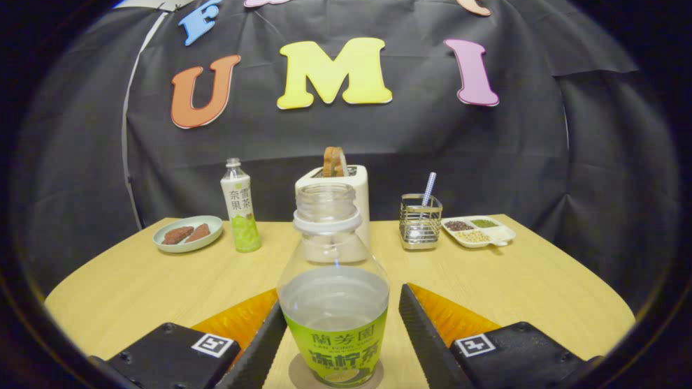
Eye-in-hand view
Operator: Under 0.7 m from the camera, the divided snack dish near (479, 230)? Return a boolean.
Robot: true
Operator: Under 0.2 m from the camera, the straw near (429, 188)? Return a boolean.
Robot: false
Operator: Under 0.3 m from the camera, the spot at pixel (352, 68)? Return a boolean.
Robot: false
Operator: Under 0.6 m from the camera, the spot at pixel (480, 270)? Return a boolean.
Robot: true
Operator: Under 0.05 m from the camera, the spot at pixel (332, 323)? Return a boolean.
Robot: false
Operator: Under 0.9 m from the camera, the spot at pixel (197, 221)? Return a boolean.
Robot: true
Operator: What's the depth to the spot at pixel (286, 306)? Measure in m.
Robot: 0.107
